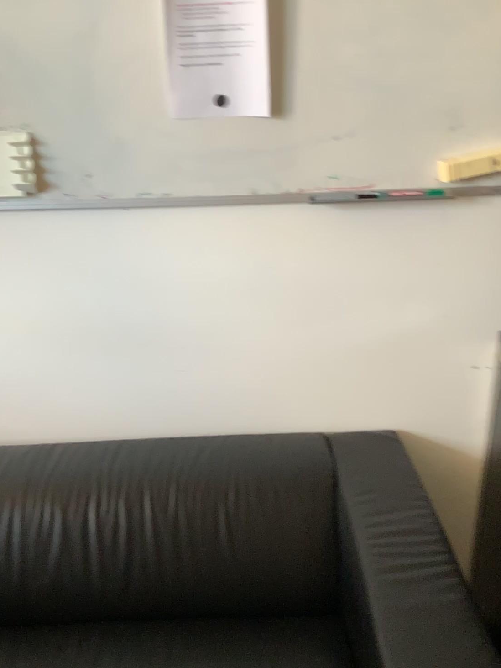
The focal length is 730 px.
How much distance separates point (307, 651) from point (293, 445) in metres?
0.50

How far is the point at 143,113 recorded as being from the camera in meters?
1.52

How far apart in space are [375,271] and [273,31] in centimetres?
56

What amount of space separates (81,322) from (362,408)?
722 mm

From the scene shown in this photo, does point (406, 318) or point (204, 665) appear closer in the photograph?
point (204, 665)

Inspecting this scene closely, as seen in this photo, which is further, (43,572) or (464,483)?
(464,483)

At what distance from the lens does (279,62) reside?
1482 millimetres

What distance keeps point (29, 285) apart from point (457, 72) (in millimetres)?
1040

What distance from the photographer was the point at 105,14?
1.45m

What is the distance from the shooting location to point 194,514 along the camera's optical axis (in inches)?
63.6

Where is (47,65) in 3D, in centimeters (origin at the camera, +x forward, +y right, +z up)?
(148, -42, 55)

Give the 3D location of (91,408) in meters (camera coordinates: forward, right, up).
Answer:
(1.82, -0.40, -0.19)

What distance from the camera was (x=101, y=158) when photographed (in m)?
1.56

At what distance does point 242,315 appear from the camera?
5.65ft

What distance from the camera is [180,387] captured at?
1799 millimetres

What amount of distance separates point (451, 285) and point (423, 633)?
2.64 feet

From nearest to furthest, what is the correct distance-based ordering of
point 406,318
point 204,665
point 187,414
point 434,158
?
point 204,665 → point 434,158 → point 406,318 → point 187,414

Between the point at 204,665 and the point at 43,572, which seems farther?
the point at 43,572

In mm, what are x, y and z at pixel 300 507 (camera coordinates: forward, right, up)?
(1629, 113, -391)

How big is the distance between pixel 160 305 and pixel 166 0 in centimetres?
65

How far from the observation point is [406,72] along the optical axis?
149 cm

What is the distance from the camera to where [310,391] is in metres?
1.80

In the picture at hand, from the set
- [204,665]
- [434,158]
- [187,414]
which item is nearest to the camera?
[204,665]
